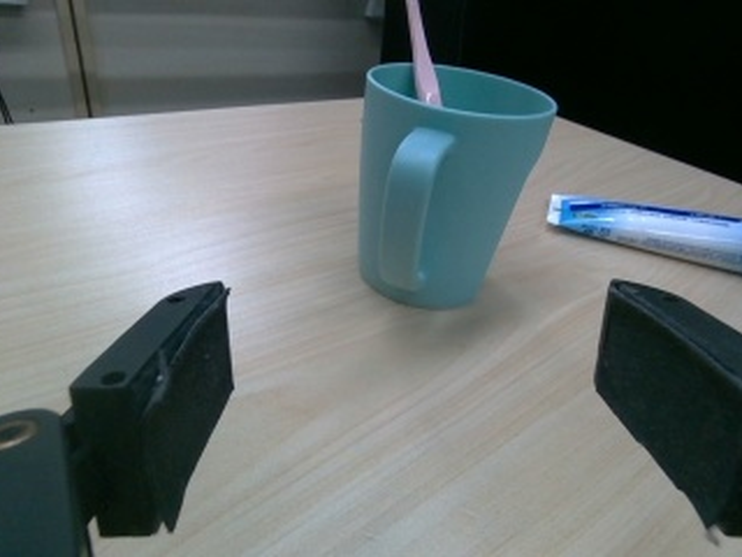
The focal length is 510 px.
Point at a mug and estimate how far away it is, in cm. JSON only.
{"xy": [450, 156], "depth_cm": 19.9}
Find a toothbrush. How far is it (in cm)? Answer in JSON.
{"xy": [427, 84], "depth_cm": 24.3}
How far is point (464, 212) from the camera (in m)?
0.22
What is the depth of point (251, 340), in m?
0.22
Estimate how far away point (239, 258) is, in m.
0.27
